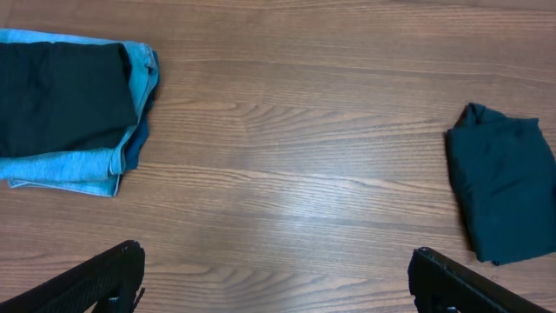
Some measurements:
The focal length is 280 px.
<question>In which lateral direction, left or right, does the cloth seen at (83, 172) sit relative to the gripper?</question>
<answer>Left, I think.</answer>
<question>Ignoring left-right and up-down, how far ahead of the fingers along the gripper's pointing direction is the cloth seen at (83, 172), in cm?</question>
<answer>About 29.6cm, forward only.</answer>
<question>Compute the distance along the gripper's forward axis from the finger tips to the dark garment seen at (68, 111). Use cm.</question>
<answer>Approx. 31.1cm.</answer>
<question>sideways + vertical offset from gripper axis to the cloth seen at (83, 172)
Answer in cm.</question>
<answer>You'd move 29.4cm left and 13.4cm down.</answer>
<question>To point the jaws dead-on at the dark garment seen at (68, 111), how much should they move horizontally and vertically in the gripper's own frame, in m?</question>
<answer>The gripper should go 0.298m left and 0.044m down.</answer>
